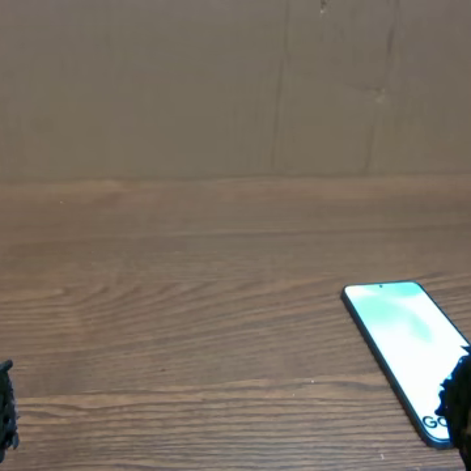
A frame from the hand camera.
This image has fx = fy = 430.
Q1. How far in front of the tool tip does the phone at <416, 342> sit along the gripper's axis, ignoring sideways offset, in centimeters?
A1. ~18.9 cm

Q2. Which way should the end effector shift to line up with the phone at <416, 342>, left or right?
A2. right

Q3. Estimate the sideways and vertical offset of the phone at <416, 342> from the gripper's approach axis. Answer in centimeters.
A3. right by 15.5 cm, down by 14.6 cm

